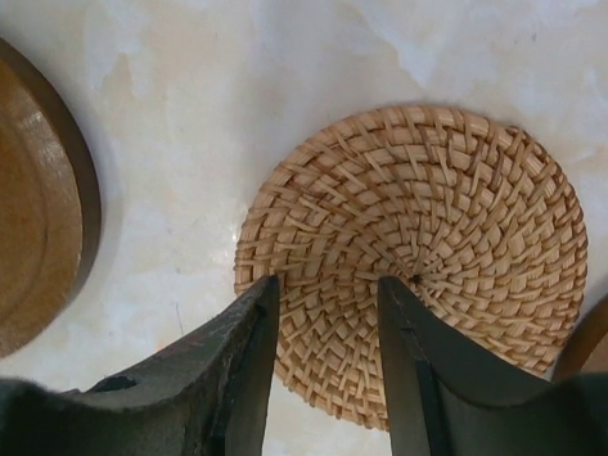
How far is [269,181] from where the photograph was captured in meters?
0.145

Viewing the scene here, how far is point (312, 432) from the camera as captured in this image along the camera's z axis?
0.177m

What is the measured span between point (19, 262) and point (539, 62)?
15.8cm

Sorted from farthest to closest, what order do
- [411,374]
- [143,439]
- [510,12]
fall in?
1. [510,12]
2. [411,374]
3. [143,439]

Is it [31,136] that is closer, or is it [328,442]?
[31,136]

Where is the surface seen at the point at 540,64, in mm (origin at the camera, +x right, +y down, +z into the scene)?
(65, -45, 132)

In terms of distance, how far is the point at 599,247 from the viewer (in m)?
0.148

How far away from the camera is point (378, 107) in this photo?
138mm

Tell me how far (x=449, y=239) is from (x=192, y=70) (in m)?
0.087

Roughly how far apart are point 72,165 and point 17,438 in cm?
11.8

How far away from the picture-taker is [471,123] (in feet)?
0.444

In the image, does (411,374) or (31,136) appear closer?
(411,374)

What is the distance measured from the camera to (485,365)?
0.249ft

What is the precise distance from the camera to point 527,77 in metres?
0.133

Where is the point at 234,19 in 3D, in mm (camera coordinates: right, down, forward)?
(-18, -55, 133)

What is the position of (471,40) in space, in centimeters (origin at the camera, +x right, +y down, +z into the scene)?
(4.5, -5.1, 13.1)

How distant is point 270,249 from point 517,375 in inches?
3.56

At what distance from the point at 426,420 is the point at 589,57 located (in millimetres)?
112

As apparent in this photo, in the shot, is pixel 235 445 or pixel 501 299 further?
pixel 501 299

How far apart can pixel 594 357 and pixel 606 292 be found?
0.021 meters

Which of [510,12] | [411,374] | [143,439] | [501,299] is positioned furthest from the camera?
[501,299]

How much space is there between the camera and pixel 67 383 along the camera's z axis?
0.577ft

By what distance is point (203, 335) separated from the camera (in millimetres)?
94
